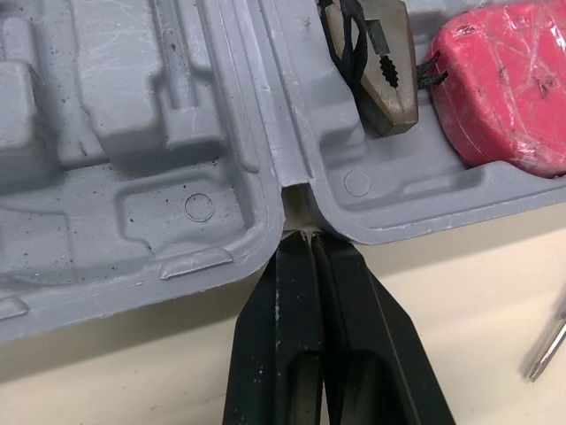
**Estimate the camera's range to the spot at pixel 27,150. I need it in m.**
It's about 0.080 m away.

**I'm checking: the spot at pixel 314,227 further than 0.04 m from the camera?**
yes

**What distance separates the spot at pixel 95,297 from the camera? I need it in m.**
Maybe 0.070 m.

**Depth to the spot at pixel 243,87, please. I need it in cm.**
It's about 8.8 cm away.

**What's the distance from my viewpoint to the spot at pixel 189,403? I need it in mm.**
About 96 mm from the camera.

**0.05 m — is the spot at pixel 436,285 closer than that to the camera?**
no

